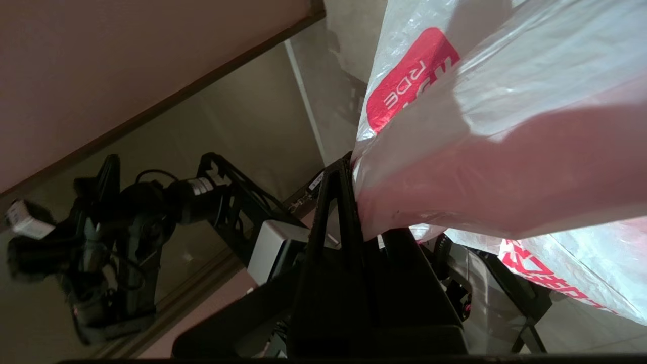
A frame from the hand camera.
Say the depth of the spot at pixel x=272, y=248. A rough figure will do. Maybe 53 cm.
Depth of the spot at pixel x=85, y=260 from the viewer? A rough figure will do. The depth is 49 cm.
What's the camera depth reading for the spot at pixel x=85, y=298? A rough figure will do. The camera is 51 cm from the spot at pixel x=85, y=298.
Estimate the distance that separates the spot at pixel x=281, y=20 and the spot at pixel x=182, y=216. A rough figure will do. approx 49 cm
